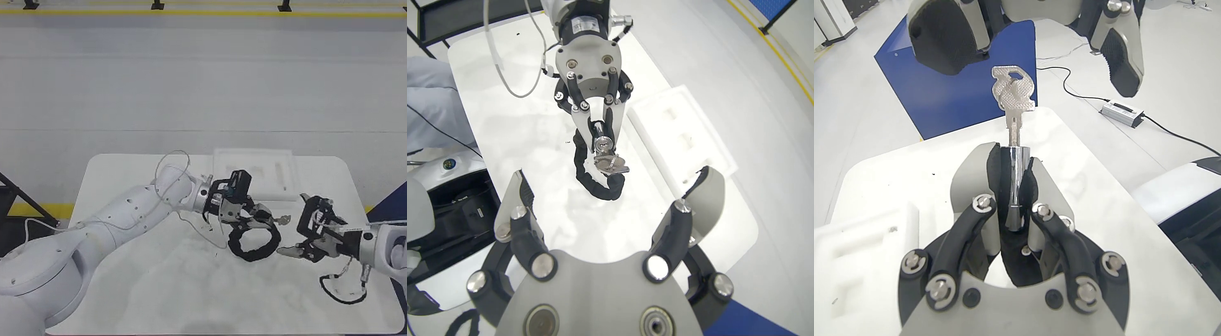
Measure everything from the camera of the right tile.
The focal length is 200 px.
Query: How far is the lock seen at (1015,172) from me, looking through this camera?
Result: About 10.7 centimetres from the camera.
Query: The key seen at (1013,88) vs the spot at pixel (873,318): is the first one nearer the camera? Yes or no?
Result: Yes.
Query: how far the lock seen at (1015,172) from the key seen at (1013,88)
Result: Roughly 5.7 centimetres in a straight line.
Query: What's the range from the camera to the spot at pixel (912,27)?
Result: The depth is 10.9 centimetres.
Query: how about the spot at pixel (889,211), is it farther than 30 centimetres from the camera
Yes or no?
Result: Yes.
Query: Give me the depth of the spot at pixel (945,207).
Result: Maybe 39.6 centimetres.
